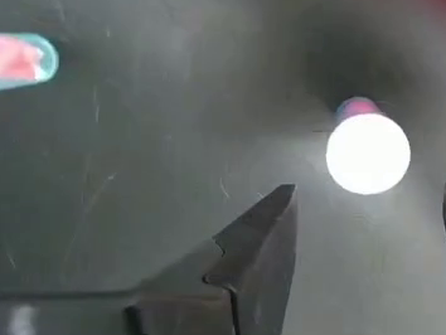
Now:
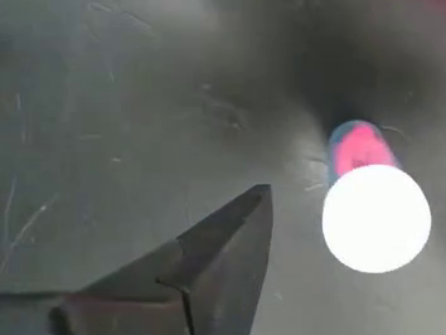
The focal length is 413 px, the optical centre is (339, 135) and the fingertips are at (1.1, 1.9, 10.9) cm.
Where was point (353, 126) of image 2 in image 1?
[353, 100]
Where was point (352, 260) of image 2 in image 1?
[350, 184]
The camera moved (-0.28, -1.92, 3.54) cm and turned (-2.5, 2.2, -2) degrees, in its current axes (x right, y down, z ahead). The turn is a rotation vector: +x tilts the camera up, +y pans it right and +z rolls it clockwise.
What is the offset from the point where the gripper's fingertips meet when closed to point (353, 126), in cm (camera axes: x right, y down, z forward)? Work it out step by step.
Same point in image 1: (353, 100)
Lens distortion: small
Corrected for the turn = (353, 100) rotated by (2.5, -2.2, 2) degrees = (339, 82)
Shift in y = 82 − 126 = -44 px
Pixels from centre = 82 − 135 = -53 px
Depth = (focal length × move down − pixels from centre × move ahead) / shift = (413 × (-1.92) − (-53) × 3.54) / (-44) = (-792.96 − (-187.62)) / (-44) = -605.34 / (-44) = 13.8 cm
Right of the camera = (x − centre x) × depth / focal length = (353 − 339) × 13.8 / 413 = 0.5 cm
Down from the camera = (y − centre y) × depth / focal length = (126 − 135) × 13.8 / 413 = -0.3 cm
From the fingertips = (right, down, depth) − fingertips = (0.5, -0.3, 13.8) − (1.1, 1.9, 10.9) = (-0.6, -2.2, 2.9) cm
Would closing now pinch that exact spot? no
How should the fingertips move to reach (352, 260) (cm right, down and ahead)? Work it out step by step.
Same point in image 1: (350, 184)
Lens distortion: small
Corrected for the turn = (350, 184) rotated by (2.5, -2.2, 2) degrees = (333, 166)
Shift in y = 166 − 260 = -94 px
Pixels from centre = 166 − 135 = 31 px
Depth = (focal length × move down − pixels from centre × move ahead) / shift = (413 × (-1.92) − 31 × 3.54) / (-94) = (-792.96 − 109.74) / (-94) = -902.7 / (-94) = 9.6 cm
Right of the camera = (x − centre x) × depth / focal length = (352 − 339) × 9.6 / 413 = 0.3 cm
Down from the camera = (y − centre y) × depth / focal length = (260 − 135) × 9.6 / 413 = 2.9 cm
From the fingertips = (right, down, depth) − fingertips = (0.3, 2.9, 9.6) − (1.1, 1.9, 10.9) = (-0.8, 1.0, -1.3) cm
Would closing now pinch that exact spot? yes
